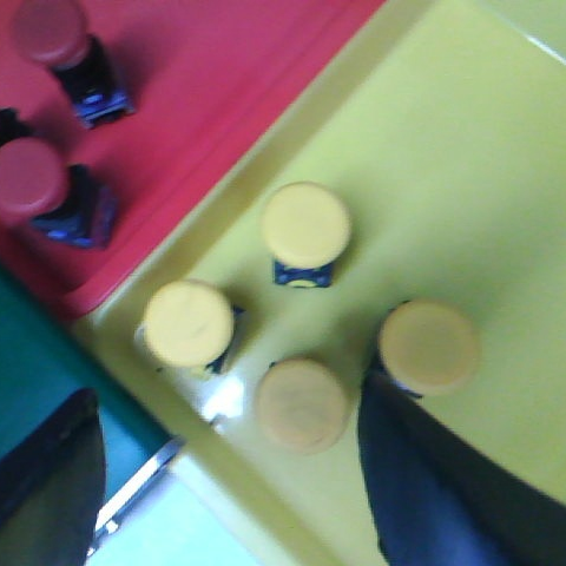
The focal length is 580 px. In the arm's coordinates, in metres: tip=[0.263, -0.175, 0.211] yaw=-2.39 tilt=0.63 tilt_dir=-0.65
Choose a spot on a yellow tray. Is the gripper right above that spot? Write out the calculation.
Yellow tray: pixel (456, 136)
Going straight down, the gripper lands at: (276, 426)
Error right in the picture ≈ 0.102 m
Error up in the picture ≈ 0.153 m
Picture right, in the arm's axes = (cos(yaw), sin(yaw)) = (cos(-2.39), sin(-2.39)) = (-0.731, -0.683)
Picture up, in the arm's axes = (-sin(yaw), cos(yaw)) = (0.683, -0.731)
Move = error right * picture right + error up * picture up = 0.102 * (-0.731, -0.683) + 0.153 * (0.683, -0.731) = (0.030, -0.182) m
Target = tip + move = (0.263, -0.175) + (0.030, -0.182) = (0.293, -0.357) m
Distance to move = sqrt(0.030^2 + (-0.182)^2) = 0.184 m
Lined up (within 0.02 m)? 0.184 >= 0.02, so no
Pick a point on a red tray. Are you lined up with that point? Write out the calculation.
Red tray: pixel (212, 70)
Going straight down, the gripper lands at: (276, 426)
Error right in the picture ≈ -0.033 m
Error up in the picture ≈ 0.205 m
Picture right, in the arm's axes = (cos(yaw), sin(yaw)) = (cos(-2.39), sin(-2.39)) = (-0.731, -0.683)
Picture up, in the arm's axes = (-sin(yaw), cos(yaw)) = (0.683, -0.731)
Move = error right * picture right + error up * picture up = -0.033 * (-0.731, -0.683) + 0.205 * (0.683, -0.731) = (0.164, -0.127) m
Target = tip + move = (0.263, -0.175) + (0.164, -0.127) = (0.427, -0.302) m
Distance to move = sqrt(0.164^2 + (-0.127)^2) = 0.207 m
Lined up (within 0.02 m)? 0.207 >= 0.02, so no
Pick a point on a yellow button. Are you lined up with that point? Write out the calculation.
Yellow button: pixel (304, 221)
Going straight down, the gripper lands at: (276, 426)
Error right in the picture ≈ 0.016 m
Error up in the picture ≈ 0.084 m
Picture right, in the arm's axes = (cos(yaw), sin(yaw)) = (cos(-2.39), sin(-2.39)) = (-0.731, -0.683)
Picture up, in the arm's axes = (-sin(yaw), cos(yaw)) = (0.683, -0.731)
Move = error right * picture right + error up * picture up = 0.016 * (-0.731, -0.683) + 0.084 * (0.683, -0.731) = (0.046, -0.072) m
Target = tip + move = (0.263, -0.175) + (0.046, -0.072) = (0.309, -0.247) m
Distance to move = sqrt(0.046^2 + (-0.072)^2) = 0.085 m
Lined up (within 0.02 m)? 0.085 >= 0.02, so no
